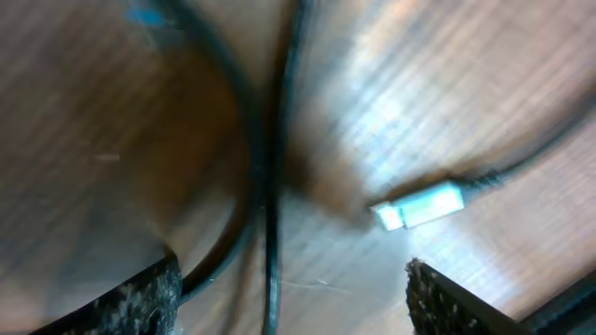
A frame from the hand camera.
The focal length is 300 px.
- viewer distance to the silver-tipped plug at (424, 205): 9.9 centimeters
- distance camera to point (277, 45): 7.1 centimeters
- depth at point (127, 210): 8.1 centimeters
